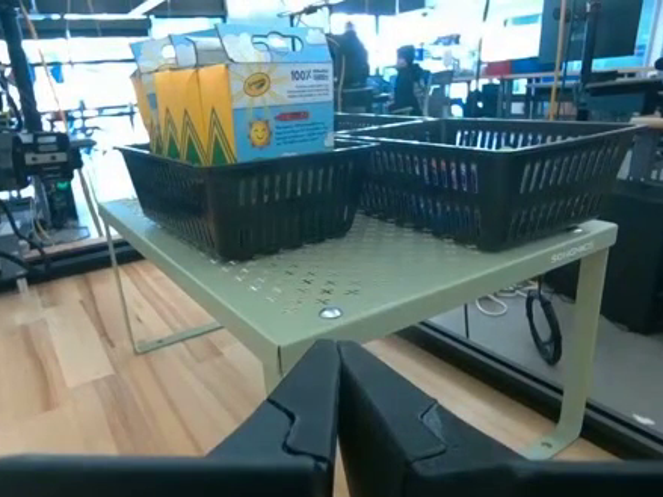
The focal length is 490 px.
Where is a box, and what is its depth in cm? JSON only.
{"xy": [245, 92], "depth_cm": 23.9}
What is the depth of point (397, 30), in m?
3.50
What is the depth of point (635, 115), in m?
2.74
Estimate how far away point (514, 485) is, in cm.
3.6
